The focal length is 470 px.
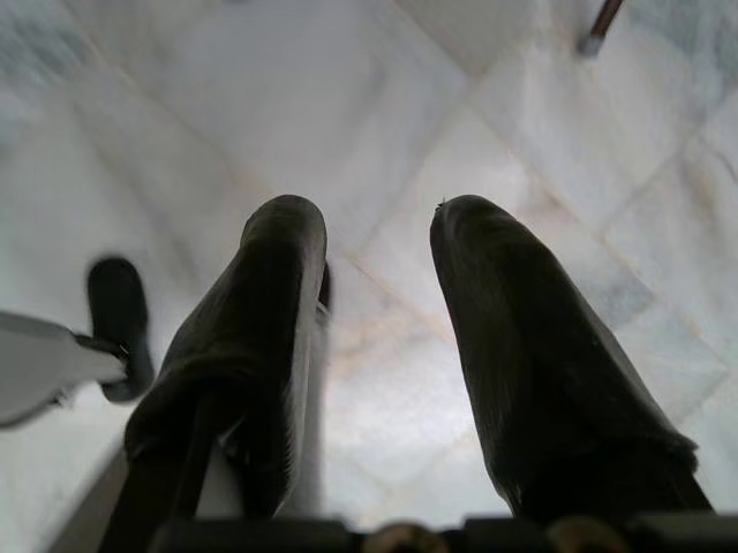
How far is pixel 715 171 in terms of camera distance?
623 millimetres

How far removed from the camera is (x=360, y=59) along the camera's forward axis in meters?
0.581

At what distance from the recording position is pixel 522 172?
60.8 cm

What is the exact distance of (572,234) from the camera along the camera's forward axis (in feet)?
2.041

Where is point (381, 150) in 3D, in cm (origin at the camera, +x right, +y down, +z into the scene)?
(1.5, -15.3, 59.5)

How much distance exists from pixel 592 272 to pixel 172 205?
22.21 inches

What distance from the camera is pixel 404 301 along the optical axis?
621mm

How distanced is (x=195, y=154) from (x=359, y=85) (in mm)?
225

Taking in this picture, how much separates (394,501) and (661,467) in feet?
2.146

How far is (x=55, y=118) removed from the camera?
566 mm

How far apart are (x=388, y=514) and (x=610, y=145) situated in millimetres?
596

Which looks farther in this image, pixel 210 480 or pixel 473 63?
pixel 473 63

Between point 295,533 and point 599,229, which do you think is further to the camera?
point 599,229

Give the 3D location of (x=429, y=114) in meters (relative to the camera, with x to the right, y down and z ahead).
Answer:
(0.077, -0.198, 0.593)

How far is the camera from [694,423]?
664 mm

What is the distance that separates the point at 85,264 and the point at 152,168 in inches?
5.94

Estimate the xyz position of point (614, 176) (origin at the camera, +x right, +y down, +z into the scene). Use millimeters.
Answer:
(328, -123, 616)

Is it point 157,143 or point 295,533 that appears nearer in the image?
point 295,533

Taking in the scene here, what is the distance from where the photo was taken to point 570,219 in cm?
62.0

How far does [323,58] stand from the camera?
1.896 feet

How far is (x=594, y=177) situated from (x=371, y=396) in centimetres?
42.2
